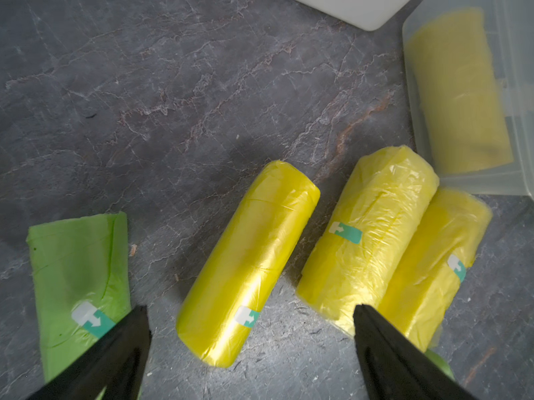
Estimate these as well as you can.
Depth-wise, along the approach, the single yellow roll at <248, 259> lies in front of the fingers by 52 millimetres.
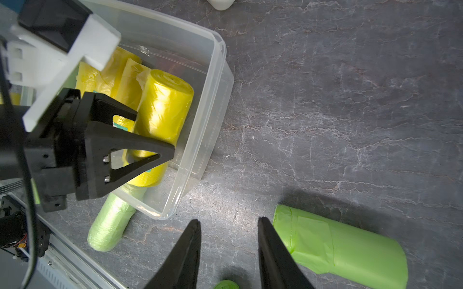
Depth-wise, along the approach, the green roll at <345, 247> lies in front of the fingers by 44 millimetres.
